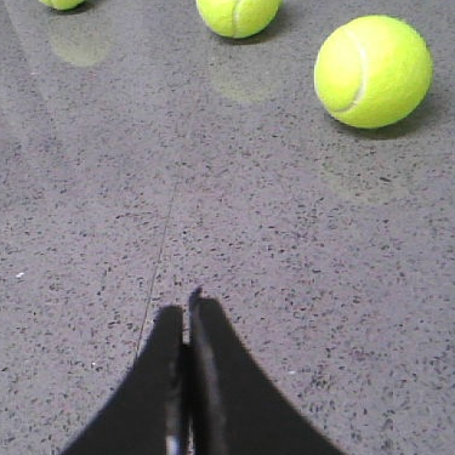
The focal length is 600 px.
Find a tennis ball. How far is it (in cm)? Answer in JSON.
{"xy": [373, 63], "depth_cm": 33.4}
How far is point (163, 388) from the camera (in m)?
0.082
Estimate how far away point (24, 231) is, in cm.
36.0
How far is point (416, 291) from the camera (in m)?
0.278
